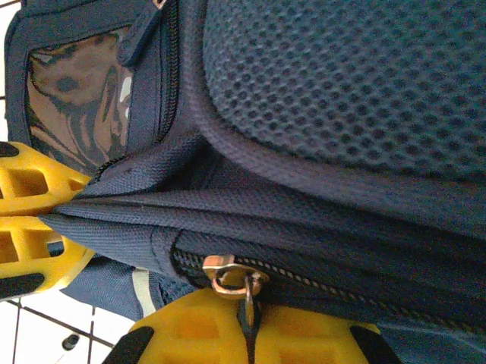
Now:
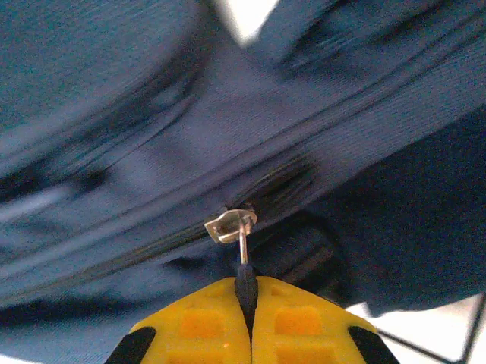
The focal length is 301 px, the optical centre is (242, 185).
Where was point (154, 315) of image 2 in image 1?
on the gripper
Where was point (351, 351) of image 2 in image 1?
on the gripper
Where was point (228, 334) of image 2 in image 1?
on the gripper
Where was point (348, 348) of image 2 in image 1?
on the gripper
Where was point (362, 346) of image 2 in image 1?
on the gripper
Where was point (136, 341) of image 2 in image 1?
on the gripper
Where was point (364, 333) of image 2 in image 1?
on the gripper
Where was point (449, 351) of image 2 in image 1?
out of view
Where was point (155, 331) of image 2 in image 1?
on the gripper
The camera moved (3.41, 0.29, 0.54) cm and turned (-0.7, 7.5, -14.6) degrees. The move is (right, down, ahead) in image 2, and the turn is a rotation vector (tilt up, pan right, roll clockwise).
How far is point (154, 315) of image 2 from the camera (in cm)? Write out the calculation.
In image 1: it moves with the camera, so can't triangulate
Depth ≈ 6.8 cm
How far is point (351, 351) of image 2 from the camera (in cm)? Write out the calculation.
In image 1: it moves with the camera, so can't triangulate
Depth ≈ 5.4 cm
